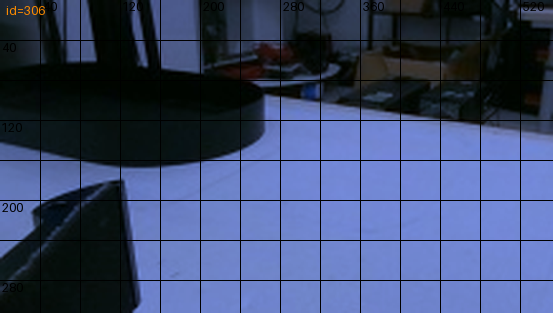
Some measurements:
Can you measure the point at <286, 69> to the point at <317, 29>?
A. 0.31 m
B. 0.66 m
B
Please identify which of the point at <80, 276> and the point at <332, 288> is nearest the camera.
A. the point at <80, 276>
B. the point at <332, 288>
A
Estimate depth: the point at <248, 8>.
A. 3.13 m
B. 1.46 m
A
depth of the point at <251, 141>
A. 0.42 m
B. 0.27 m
A
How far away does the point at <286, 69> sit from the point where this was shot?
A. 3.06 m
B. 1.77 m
A
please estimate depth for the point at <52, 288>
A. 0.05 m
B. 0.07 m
B
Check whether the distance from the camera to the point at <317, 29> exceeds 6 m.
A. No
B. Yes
A
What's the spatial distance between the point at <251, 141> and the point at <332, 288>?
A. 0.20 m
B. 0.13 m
A
